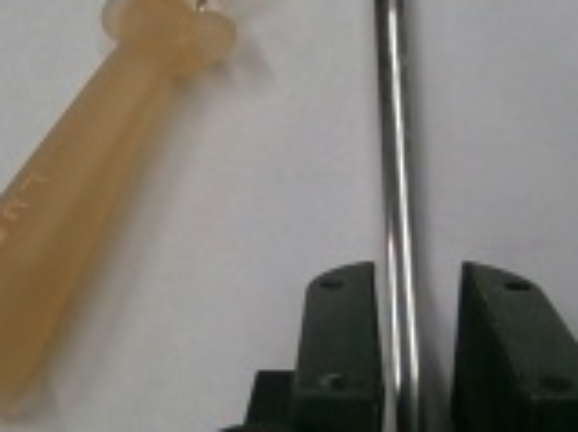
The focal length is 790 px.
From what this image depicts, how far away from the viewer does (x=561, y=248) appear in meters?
0.122

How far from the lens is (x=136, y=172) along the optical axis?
0.469 feet

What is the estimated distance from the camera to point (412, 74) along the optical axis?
5.63 inches

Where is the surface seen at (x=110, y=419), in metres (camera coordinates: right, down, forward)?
(-0.027, 0.032, 0.122)

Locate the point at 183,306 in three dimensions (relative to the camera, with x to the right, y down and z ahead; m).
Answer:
(-0.017, 0.015, 0.129)

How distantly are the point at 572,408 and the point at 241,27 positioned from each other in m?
0.108

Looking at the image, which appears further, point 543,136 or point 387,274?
point 543,136

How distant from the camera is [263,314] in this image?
12.6cm

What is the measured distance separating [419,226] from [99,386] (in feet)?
0.187

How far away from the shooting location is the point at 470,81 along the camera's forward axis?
0.140 m

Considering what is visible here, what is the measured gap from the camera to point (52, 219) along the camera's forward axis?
0.127m

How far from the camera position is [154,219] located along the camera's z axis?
0.138 metres

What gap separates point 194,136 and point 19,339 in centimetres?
4.7

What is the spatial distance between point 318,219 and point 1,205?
50mm

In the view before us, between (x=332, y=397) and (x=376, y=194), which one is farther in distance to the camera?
(x=376, y=194)

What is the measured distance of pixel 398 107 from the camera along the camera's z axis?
0.458 feet

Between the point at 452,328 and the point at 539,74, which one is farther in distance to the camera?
the point at 539,74
